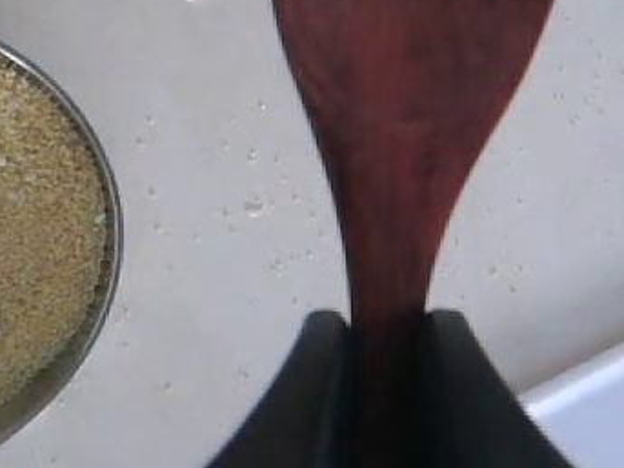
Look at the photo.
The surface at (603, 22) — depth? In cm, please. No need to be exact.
Looks like 40 cm.
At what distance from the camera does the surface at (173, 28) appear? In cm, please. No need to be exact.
It's 34 cm away.
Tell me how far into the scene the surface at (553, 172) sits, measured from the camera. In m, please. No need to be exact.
The surface at (553, 172) sits about 0.40 m away.
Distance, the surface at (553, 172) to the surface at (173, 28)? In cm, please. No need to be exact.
Approximately 18 cm.
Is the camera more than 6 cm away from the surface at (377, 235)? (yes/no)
Yes.
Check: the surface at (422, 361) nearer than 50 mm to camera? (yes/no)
No.
